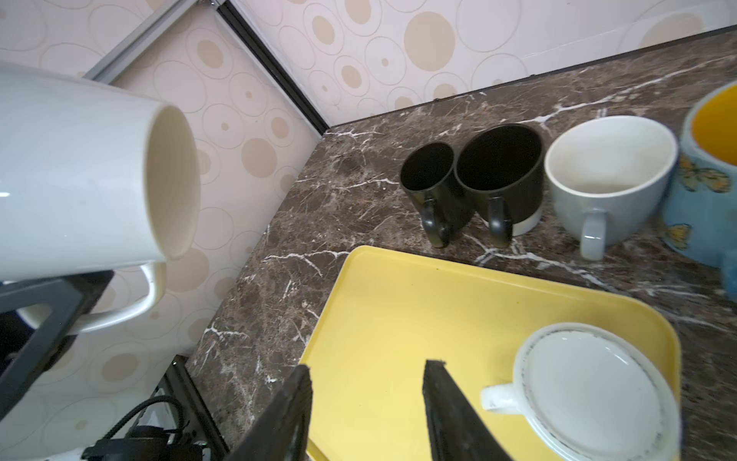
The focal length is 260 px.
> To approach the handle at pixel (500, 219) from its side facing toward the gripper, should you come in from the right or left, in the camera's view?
left
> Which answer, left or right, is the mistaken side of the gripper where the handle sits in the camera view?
left
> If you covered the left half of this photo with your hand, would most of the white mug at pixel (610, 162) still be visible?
yes
